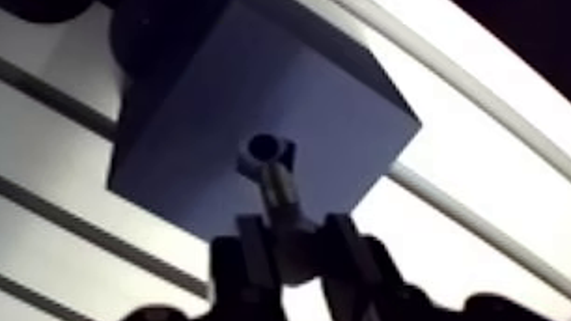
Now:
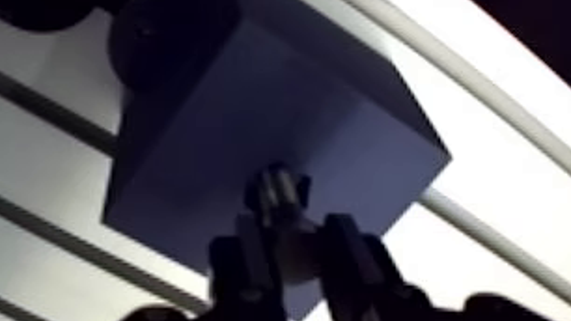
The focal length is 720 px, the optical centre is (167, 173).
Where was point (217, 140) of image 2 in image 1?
[207, 116]
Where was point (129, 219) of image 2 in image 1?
[128, 189]
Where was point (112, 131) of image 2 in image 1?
[113, 117]
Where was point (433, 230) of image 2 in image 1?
[413, 210]
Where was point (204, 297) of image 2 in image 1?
[205, 281]
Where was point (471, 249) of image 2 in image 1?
[449, 228]
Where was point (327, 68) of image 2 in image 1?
[305, 50]
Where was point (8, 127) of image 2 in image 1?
[15, 114]
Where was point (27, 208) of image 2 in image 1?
[32, 190]
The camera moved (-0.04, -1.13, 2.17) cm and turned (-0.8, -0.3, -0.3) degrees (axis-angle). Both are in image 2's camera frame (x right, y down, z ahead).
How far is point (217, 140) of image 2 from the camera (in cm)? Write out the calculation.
Same point in image 1: (207, 116)
Lens distortion: small
Without the rotation = (207, 116) rotated by (0.8, 0.3, 0.3) degrees = (211, 106)
Parallax in y = 106 - 140 = -34 px
Pixels from centre = 106 - 173 = -67 px
Depth = (focal length * move down - pixels from centre * move ahead) / parallax = (720 * (-1.13) - (-67) * 2.17) / (-34) = (-813.6 - (-145.39)) / (-34) = -668.21 / (-34) = 19.7 cm
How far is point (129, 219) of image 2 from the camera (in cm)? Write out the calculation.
Same point in image 1: (128, 189)
Lens distortion: small
Without the rotation = (128, 189) rotated by (0.8, 0.3, 0.3) degrees = (132, 179)
Parallax in y = 179 - 219 = -40 px
Pixels from centre = 179 - 173 = 6 px
Depth = (focal length * move down - pixels from centre * move ahead) / parallax = (720 * (-1.13) - 6 * 2.17) / (-40) = (-813.6 - 13.02) / (-40) = -826.62 / (-40) = 20.7 cm
